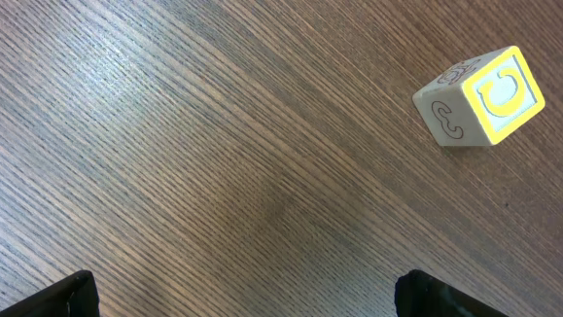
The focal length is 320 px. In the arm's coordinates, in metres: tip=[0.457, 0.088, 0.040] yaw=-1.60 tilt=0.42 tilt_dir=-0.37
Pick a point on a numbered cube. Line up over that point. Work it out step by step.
Numbered cube: at (481, 98)
Spot straight below the gripper: (234, 240)
Offset right in the image ≈ 0.097 m
Offset up in the image ≈ 0.064 m
Image right, in the arm's axes = (cos(yaw), sin(yaw)) = (cos(-1.60), sin(-1.60)) = (-0.029, -1.000)
Image up, in the arm's axes = (-sin(yaw), cos(yaw)) = (1.000, -0.029)
Move = offset right × image right + offset up × image up = 0.097 × (-0.029, -1.000) + 0.064 × (1.000, -0.029) = (0.061, -0.099) m
New position = tip + move = (0.457, 0.088) + (0.061, -0.099) = (0.518, -0.011) m
Length of the move = √(0.061² + (-0.099)²) = 0.116 m
Lined up before moving (within 0.02 m)? 0.116 ≥ 0.02, so no
